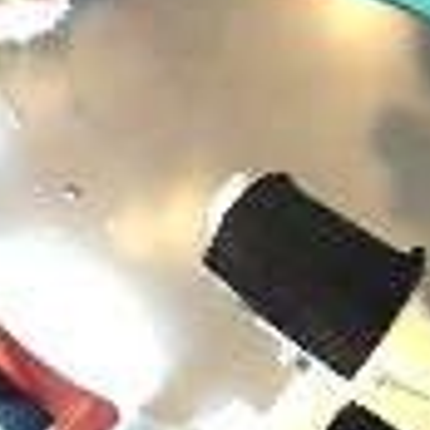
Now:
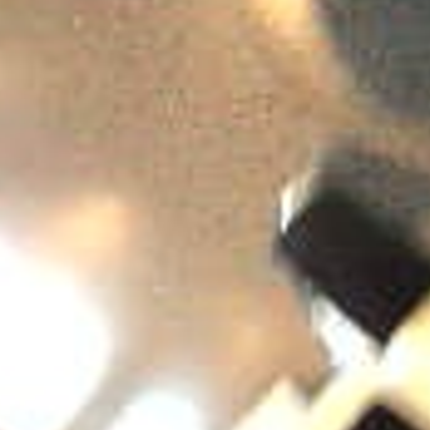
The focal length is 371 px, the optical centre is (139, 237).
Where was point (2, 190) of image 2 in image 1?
[216, 149]
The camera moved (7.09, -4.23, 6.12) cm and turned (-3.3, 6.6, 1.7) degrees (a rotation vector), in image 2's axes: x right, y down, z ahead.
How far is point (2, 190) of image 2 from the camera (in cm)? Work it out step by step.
Match in image 1: (216, 149)
Lens distortion: too large to triangulate
Estimated depth ≈ 13.8 cm
